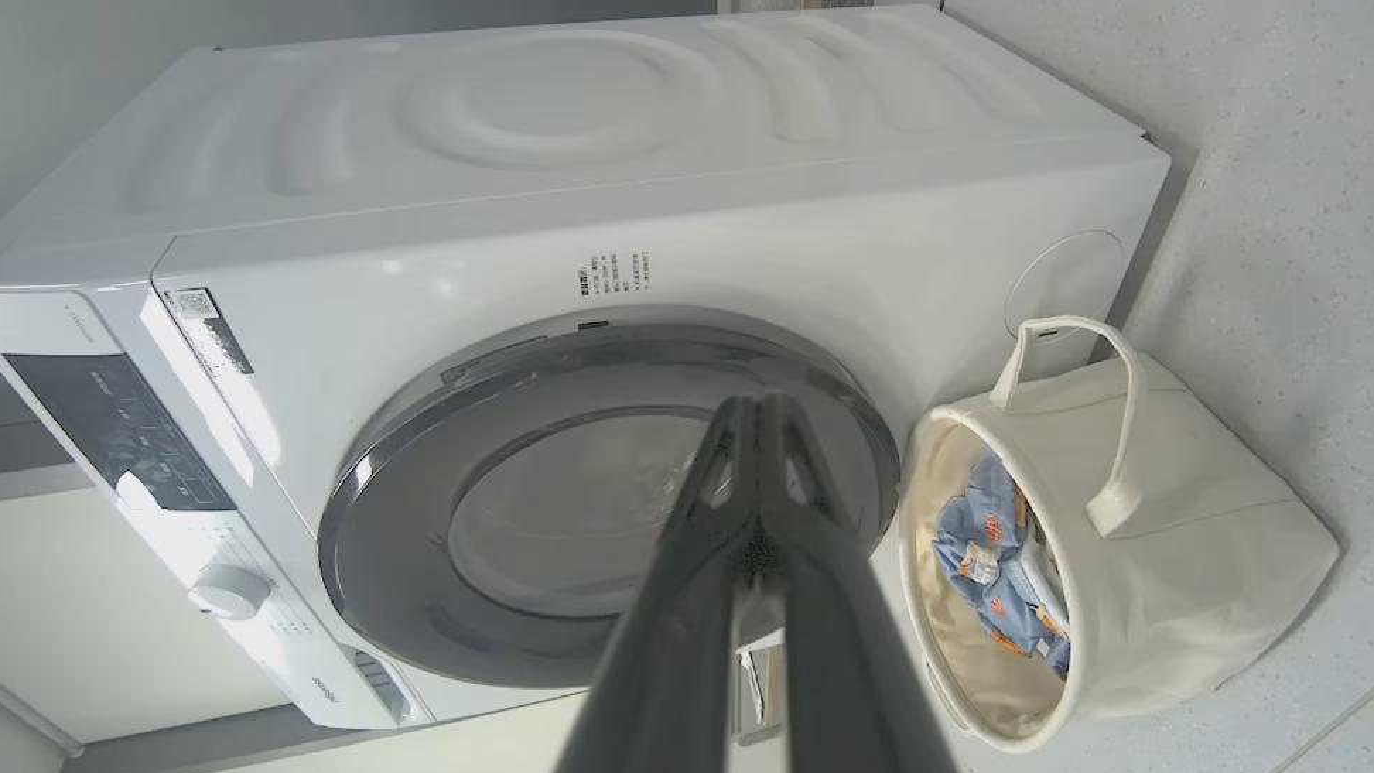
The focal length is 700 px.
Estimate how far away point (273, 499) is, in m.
0.48
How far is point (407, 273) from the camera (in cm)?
38.3
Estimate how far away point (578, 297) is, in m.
0.41
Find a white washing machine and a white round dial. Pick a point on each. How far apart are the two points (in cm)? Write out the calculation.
White washing machine: at (378, 305), depth ≈ 39.3 cm
White round dial: at (228, 592), depth ≈ 52.0 cm
Gap in the image plane ≈ 28.8 cm
Depth gap = 52.0 - 39.3 = 12.7 cm
Total distance = √(gap in the image plane² + depth gap²) = √(28.8² + 12.7²) = 31.5 cm
